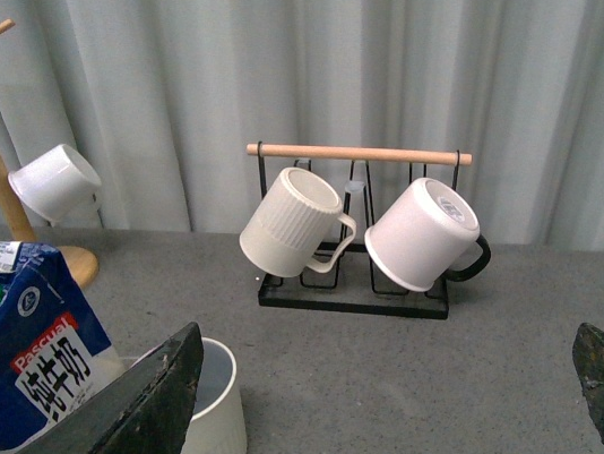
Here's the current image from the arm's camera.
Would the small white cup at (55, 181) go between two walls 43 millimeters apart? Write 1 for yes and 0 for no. 0
